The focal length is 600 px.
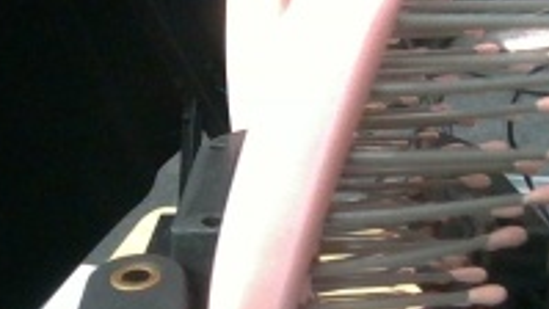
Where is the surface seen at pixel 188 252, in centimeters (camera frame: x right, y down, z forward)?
(-1.1, 1.3, 7.9)

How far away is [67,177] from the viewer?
4.195ft

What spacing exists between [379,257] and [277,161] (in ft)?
0.074

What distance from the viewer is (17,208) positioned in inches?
46.91

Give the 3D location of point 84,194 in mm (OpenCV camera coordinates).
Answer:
(-417, 88, 1316)

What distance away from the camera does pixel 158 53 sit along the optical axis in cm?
141.4

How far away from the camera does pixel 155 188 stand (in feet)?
4.834

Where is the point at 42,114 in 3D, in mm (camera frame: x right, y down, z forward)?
(-472, -82, 1220)

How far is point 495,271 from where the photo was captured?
7.7cm

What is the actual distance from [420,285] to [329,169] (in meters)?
0.028

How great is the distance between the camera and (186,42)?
1.399 meters

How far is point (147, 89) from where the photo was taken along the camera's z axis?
1.442 m

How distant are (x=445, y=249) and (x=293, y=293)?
22mm

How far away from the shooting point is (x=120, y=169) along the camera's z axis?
1392 millimetres

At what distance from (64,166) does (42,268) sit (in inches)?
8.54

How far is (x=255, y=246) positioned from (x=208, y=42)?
142.8 cm

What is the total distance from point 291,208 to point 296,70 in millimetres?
13

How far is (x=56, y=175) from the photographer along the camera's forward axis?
1258 mm
